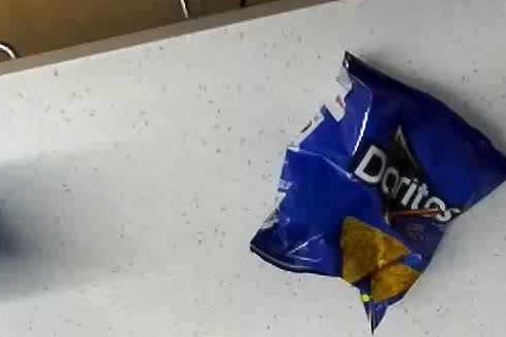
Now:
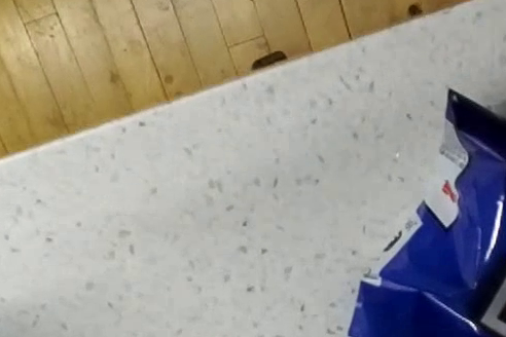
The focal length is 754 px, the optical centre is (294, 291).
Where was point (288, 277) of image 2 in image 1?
[241, 144]
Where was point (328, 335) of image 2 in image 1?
[263, 179]
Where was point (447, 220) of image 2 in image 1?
[338, 117]
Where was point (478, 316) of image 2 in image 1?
[353, 170]
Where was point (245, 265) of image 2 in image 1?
[216, 136]
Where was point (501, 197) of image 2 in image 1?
[368, 109]
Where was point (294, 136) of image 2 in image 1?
[252, 62]
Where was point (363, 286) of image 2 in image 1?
[288, 151]
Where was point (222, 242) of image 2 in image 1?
[203, 122]
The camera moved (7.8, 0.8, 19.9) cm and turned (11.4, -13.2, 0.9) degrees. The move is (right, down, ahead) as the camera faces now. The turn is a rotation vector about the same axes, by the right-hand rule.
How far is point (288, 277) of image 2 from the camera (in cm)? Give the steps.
Match in image 1: (241, 144)
Lens distortion: small
With the camera's turn undone = (241, 144) rotated by (-11.4, 13.2, -0.9) degrees = (415, 295)
Disparity in x = 415 - 288 = 127 px
Pixels from centre = 415 - 294 = 121 px
Depth = (focal length * move right - pixels from centre * move ahead) / disparity = (754 * 7.8 - 121 * 19.9) / 127 = (5881.2 - 2407.9) / 127 = 3473.3 / 127 = 27.3 cm
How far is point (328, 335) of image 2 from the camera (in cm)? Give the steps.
Match in image 1: (263, 179)
Lens distortion: small
With the camera's turn undone = (263, 179) rotated by (-11.4, 13.2, -0.9) degrees = (438, 329)
Disparity in x = 438 - 328 = 110 px
Pixels from centre = 438 - 294 = 144 px
Depth = (focal length * move right - pixels from centre * move ahead) / disparity = (754 * 7.8 - 144 * 19.9) / 110 = (5881.2 - 2865.6) / 110 = 3015.6 / 110 = 27.4 cm
